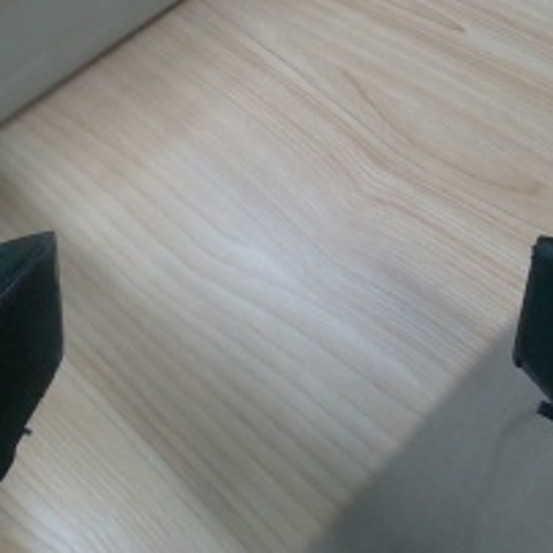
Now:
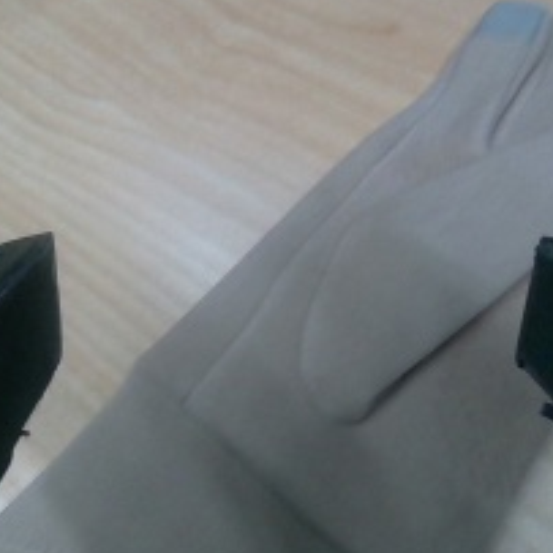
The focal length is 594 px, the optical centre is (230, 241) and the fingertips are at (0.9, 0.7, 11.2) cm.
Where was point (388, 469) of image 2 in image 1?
out of view
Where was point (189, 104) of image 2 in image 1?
[337, 260]
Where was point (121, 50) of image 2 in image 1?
[266, 190]
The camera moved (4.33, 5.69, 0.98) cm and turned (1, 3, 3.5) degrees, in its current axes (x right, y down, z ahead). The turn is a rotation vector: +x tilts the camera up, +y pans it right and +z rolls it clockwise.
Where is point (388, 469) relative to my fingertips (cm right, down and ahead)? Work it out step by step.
In image 1: out of view, so can't triangulate
Depth by eye ≈ 13.3 cm
Right of the camera = (x − centre x) × depth / focal length = (388 − 230) × 13.3 / 594 = 3.5 cm
Down from the camera = (y − centre y) × depth / focal length = (469 − 241) × 13.3 / 594 = 5.1 cm
From the fingertips = (right, down, depth) − fingertips = (3.5, 5.1, 13.3) − (0.9, 0.7, 11.2) = (2.6, 4.4, 2.1) cm
Between the fingers? no
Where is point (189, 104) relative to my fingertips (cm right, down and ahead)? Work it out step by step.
In image 1: (337, 260)
Lens distortion: small
Corrected for the turn = (337, 260) rotated by (-1, -3, -3.5) degrees = (306, 265)
Disparity in y = 265 − 104 = 161 px
Pixels from centre = 265 − 241 = 24 px
Depth = (focal length × move down − pixels from centre × move ahead) / disparity = (594 × 5.69 − 24 × 0.98) / 161 = (3379.86 − 23.52) / 161 = 3356.34 / 161 = 20.8 cm
Right of the camera = (x − centre x) × depth / focal length = (189 − 230) × 20.8 / 594 = -1.4 cm
Down from the camera = (y − centre y) × depth / focal length = (104 − 241) × 20.8 / 594 = -4.8 cm
From the fingertips = (right, down, depth) − fingertips = (-1.4, -4.8, 20.8) − (0.9, 0.7, 11.2) = (-2.3, -5.5, 9.6) cm
Between the fingers? no
